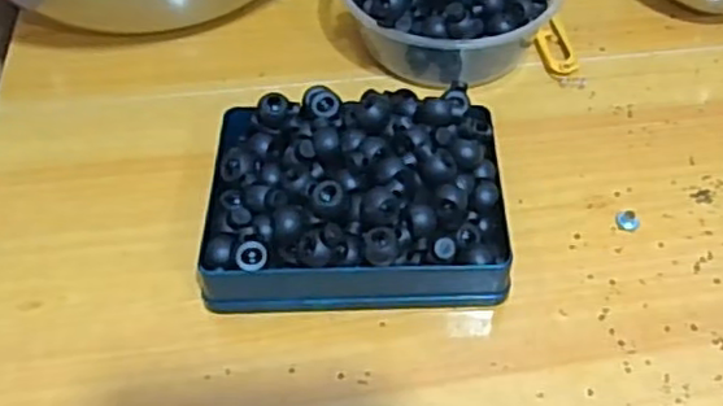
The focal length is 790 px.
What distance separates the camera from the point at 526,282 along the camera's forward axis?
402 mm

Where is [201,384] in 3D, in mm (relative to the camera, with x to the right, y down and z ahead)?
(-69, 79, 377)

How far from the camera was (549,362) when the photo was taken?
375 millimetres

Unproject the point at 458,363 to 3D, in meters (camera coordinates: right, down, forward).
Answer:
(0.047, 0.073, 0.377)

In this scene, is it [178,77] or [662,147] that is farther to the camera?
[178,77]

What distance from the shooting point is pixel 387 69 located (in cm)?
49.1

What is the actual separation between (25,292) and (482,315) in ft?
0.723

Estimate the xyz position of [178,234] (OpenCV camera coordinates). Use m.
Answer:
(-0.093, 0.014, 0.426)

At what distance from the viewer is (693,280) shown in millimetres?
398

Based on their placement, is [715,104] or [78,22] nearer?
[715,104]

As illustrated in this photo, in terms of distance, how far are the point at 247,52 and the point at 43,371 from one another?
0.225 metres

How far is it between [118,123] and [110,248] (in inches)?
3.58

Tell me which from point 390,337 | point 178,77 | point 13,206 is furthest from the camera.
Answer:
point 178,77

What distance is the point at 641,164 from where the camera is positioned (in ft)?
1.460

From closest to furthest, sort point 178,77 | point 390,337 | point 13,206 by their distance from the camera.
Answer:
point 390,337, point 13,206, point 178,77

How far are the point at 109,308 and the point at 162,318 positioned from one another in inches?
1.05

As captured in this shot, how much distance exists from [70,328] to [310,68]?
205 millimetres

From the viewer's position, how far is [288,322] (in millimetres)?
391

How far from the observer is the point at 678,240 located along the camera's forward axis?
413 millimetres

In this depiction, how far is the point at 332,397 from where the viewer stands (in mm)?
371

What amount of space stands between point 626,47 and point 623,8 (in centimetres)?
4.7

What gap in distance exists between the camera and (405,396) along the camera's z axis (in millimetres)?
370
